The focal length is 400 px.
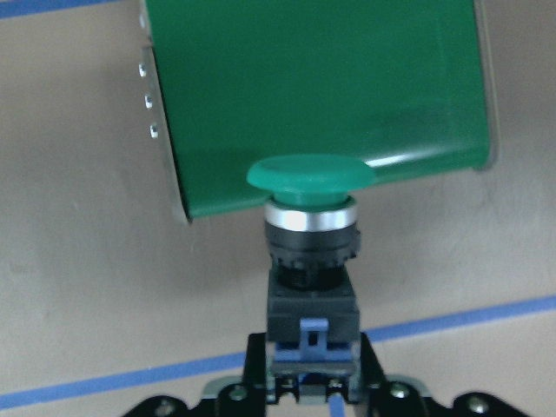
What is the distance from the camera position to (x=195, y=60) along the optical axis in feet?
0.599

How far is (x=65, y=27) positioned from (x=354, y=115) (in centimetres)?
18.9

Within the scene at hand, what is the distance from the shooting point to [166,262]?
259mm

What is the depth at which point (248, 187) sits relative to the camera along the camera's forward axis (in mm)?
189

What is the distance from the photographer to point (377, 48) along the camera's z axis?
187mm

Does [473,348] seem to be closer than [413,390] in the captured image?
No

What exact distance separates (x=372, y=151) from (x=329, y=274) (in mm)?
81

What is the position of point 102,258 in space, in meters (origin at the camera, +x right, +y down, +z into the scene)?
(-0.114, 0.032, 0.256)

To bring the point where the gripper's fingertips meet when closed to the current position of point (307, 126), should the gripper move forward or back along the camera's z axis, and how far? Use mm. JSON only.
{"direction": "forward", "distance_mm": 27}

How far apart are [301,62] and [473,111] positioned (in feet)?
0.279

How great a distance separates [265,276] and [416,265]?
10.1 centimetres

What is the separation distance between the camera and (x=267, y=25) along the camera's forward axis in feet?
0.603

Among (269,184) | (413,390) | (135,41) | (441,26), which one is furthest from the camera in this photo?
(135,41)

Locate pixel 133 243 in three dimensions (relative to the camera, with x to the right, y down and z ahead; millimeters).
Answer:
(-95, 23, 257)

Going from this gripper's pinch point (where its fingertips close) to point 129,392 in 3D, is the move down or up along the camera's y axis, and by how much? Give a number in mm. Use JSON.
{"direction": "down", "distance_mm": 62}

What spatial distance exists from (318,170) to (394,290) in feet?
0.536

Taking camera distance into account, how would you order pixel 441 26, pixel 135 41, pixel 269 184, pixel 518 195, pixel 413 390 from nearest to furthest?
pixel 413 390
pixel 269 184
pixel 441 26
pixel 135 41
pixel 518 195

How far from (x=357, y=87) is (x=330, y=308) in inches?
4.29

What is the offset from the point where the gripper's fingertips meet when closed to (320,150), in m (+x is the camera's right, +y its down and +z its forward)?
(0.006, -0.085, 0.029)

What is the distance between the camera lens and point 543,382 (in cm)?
27.9

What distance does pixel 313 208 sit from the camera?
5.09 inches

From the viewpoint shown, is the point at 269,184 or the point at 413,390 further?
the point at 269,184

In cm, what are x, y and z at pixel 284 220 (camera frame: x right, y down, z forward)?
(0.1, 0.4, 13.0)

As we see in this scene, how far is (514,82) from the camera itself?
0.264 meters

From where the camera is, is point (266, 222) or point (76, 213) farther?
point (76, 213)

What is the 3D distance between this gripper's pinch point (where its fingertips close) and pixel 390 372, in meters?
0.138

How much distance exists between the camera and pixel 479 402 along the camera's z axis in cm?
10.4
